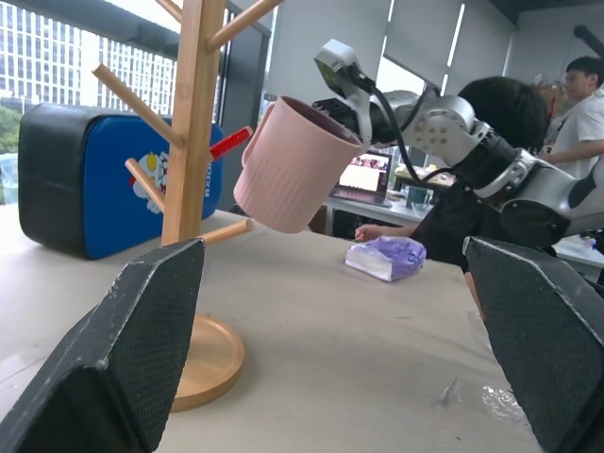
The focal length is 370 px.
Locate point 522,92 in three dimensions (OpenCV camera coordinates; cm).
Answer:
(52.8, -32.0, 88.9)

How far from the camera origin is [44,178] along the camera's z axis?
1.385ft

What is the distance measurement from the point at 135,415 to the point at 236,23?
23.1 cm

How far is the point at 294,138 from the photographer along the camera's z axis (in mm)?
296

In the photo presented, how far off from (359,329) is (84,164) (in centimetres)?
35.1

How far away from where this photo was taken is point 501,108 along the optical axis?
894 millimetres

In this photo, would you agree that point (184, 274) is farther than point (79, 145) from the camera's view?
No

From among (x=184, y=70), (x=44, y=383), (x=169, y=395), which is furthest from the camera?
(x=184, y=70)

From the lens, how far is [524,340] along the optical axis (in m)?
0.071

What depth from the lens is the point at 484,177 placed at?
0.394 m

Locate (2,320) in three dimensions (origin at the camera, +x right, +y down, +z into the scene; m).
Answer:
(-0.252, 0.080, 0.307)

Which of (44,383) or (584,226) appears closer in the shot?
(44,383)

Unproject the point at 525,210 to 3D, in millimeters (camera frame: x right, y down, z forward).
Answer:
(231, -14, 384)

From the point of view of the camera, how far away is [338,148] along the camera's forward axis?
0.298 meters

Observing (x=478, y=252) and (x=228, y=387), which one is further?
(x=228, y=387)

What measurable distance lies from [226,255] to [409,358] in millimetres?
308

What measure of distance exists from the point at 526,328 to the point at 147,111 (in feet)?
0.703

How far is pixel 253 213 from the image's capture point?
32.9 centimetres

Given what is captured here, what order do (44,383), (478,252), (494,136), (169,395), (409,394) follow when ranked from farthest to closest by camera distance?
1. (494,136)
2. (409,394)
3. (478,252)
4. (169,395)
5. (44,383)

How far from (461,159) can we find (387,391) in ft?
0.803

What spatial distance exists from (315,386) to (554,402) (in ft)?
0.852

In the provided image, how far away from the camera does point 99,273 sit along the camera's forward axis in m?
0.426

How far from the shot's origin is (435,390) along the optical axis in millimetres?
320
